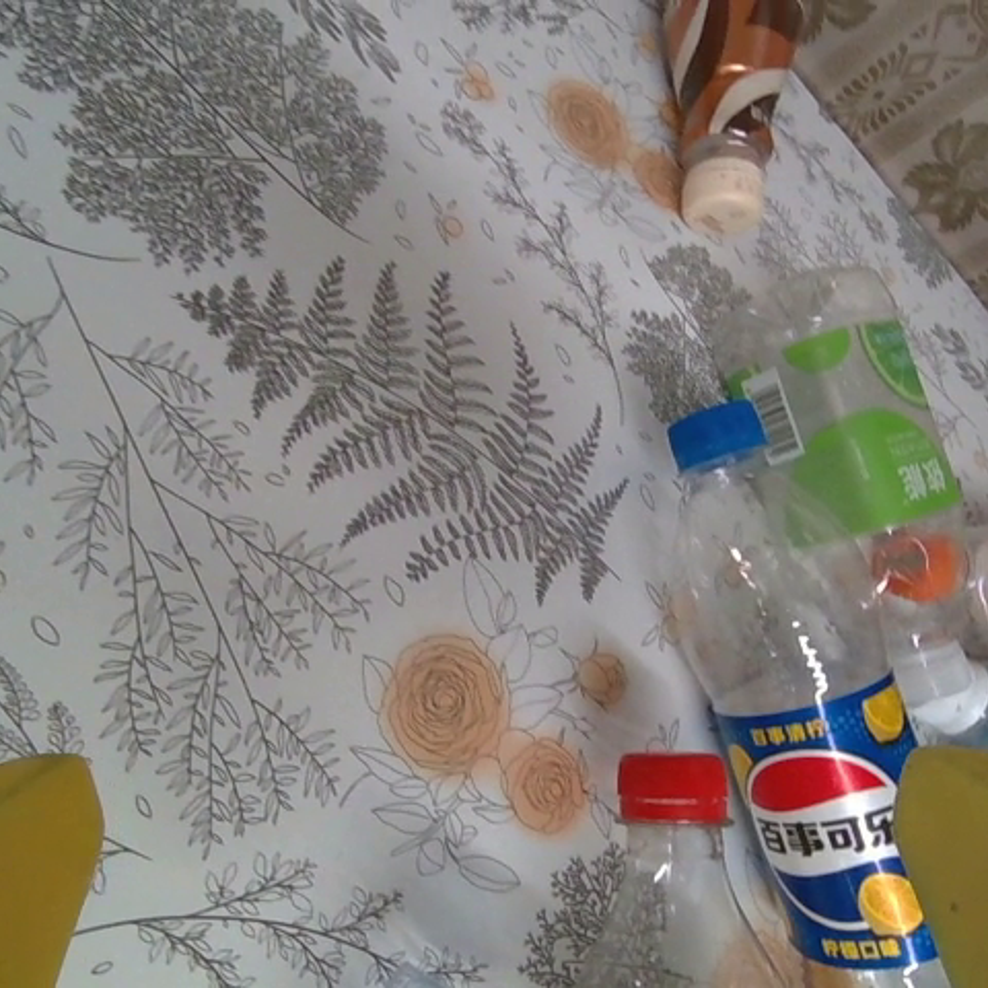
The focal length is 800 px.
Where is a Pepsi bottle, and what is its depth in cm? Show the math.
Position in the image: (777, 622)
Opposite edges: (720, 727), (892, 678)
Apparent span = √((892 - 720)² + (727 - 678)²) = 179 px
True span ≈ 5.3 cm
Depth = focal length · true span / apparent span = 800 · 5.3 / 179 = 23.7 cm
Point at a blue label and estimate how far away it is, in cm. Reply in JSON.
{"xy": [818, 770], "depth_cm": 23.3}
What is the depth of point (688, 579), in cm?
25.6
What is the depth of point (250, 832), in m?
0.20
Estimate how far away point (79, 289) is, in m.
0.21
